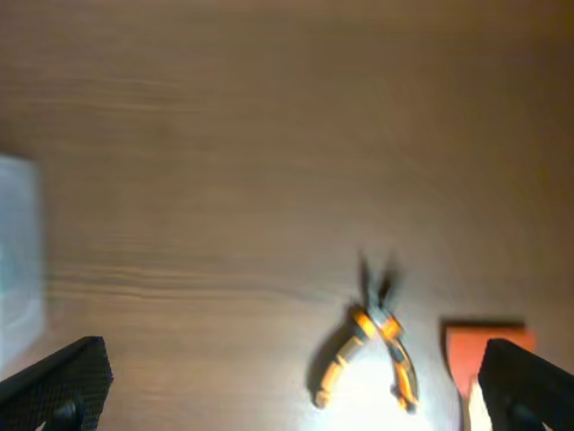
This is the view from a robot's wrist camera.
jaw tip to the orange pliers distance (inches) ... 12.2
